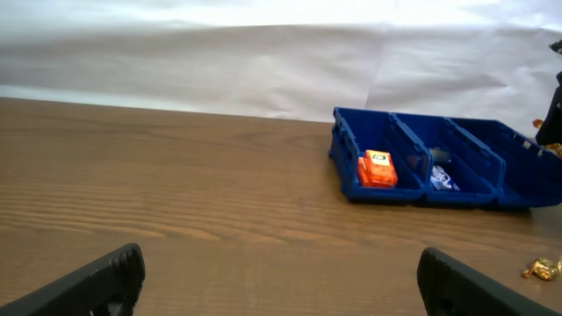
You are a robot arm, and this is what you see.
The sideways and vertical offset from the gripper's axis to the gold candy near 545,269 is 28.6 centimetres right and 17.2 centimetres down.
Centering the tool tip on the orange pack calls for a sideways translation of 12.3 centimetres right.
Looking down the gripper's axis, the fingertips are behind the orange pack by 27.3 centimetres.
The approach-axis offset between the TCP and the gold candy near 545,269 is 17.1 centimetres.
